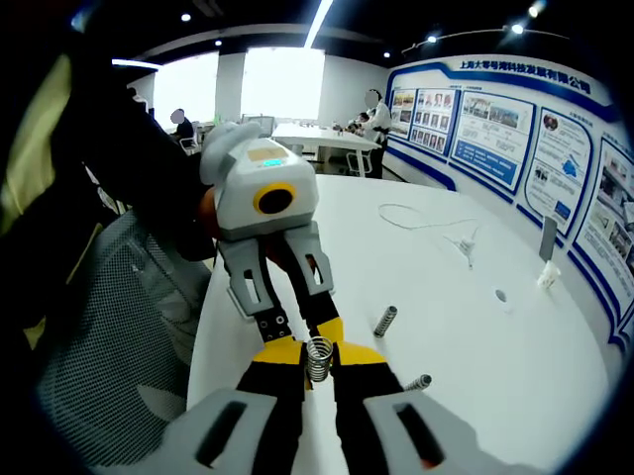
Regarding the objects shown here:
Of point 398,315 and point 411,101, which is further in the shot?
point 411,101

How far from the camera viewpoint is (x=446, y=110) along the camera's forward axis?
6.953 ft

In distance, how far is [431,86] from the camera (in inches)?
88.56

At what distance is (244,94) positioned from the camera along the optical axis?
3.303 meters

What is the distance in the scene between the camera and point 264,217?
14.2 cm

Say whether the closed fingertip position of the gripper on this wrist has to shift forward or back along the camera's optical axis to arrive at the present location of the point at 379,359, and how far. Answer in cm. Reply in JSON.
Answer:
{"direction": "back", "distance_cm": 4.5}

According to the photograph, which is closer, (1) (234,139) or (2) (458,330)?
(1) (234,139)

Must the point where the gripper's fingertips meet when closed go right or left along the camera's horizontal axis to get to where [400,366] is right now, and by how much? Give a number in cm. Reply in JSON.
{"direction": "right", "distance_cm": 10.0}

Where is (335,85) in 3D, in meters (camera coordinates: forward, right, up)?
(3.477, 0.311, 3.367)

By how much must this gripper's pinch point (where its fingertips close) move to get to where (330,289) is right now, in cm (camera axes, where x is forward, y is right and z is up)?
(3.5, 0.4, 2.7)

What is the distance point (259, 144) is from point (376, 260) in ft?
1.076

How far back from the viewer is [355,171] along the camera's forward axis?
7.711 feet

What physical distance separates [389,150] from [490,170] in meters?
2.553

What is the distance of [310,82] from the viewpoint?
3384 mm

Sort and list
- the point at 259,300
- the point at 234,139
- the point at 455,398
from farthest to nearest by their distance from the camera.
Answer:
the point at 455,398 → the point at 259,300 → the point at 234,139

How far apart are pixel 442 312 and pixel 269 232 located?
31.3cm

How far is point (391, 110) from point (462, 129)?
2143 mm

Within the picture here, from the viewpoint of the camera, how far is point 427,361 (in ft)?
0.748

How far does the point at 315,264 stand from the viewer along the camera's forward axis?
0.168m

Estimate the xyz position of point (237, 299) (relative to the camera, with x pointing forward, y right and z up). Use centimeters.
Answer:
(13.7, -5.9, -3.9)

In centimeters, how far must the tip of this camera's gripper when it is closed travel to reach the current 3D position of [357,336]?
15.6

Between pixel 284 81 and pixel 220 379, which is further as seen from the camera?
pixel 284 81

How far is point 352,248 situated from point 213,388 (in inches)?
13.84

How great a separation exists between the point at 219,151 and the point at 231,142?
0.011 meters

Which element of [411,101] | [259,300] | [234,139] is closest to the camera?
[234,139]

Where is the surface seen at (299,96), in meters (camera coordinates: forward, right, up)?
(3.533, -0.435, 3.077)

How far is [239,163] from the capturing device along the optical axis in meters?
0.115
